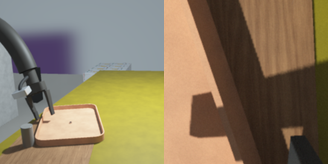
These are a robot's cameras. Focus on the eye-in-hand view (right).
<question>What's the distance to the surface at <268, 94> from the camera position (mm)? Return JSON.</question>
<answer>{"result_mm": 140}</answer>
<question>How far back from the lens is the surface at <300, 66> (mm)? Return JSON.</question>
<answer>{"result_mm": 132}</answer>
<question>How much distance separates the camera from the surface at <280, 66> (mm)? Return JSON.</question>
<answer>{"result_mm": 134}</answer>
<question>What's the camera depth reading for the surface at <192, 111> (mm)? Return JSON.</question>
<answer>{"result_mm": 151}</answer>
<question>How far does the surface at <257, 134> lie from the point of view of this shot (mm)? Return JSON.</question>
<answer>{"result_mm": 148}</answer>
